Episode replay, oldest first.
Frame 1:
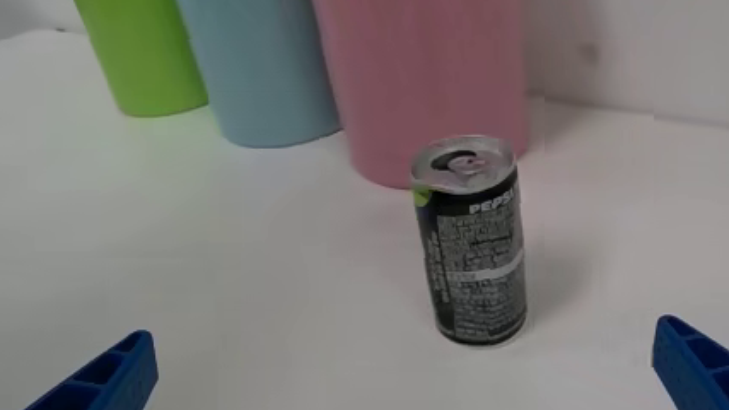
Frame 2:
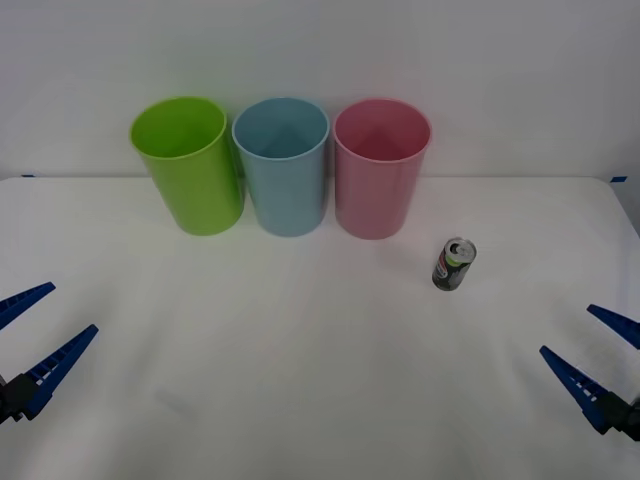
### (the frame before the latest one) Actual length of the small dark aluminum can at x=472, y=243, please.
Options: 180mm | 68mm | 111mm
111mm

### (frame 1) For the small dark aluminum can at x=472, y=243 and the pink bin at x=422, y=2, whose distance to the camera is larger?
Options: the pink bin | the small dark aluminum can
the pink bin

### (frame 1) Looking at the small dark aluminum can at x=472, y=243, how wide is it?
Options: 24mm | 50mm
50mm

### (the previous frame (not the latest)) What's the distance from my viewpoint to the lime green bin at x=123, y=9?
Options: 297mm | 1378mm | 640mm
640mm

